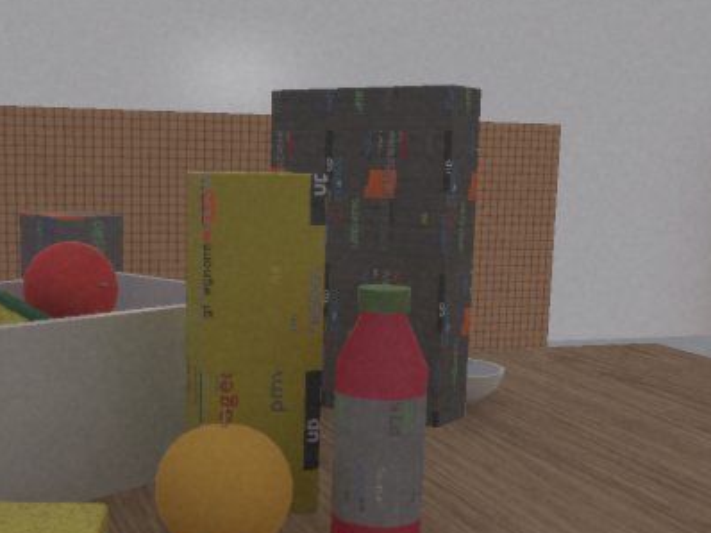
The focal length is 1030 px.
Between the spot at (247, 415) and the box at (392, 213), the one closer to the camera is the spot at (247, 415).
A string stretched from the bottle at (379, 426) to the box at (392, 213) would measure 33.4 cm.
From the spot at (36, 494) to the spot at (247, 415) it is 14.0 cm.
